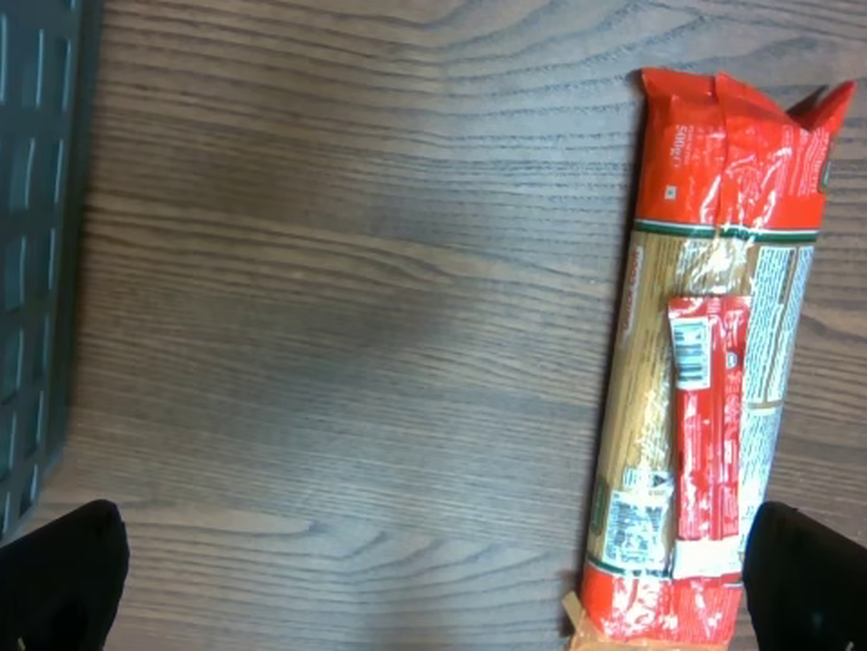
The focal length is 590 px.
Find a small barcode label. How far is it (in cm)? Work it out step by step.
Location: (690, 328)
Edges: (690, 319), (694, 390)
Apparent size = √((694 - 690)² + (390 - 319)²) = 71 px
True size ≈ 3.2 cm
Depth = focal length × true size / apparent size = 590 × 3.2 / 71 = 26.6 cm
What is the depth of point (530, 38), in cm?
26.2
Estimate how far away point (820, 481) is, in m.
0.325
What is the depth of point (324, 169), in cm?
27.7
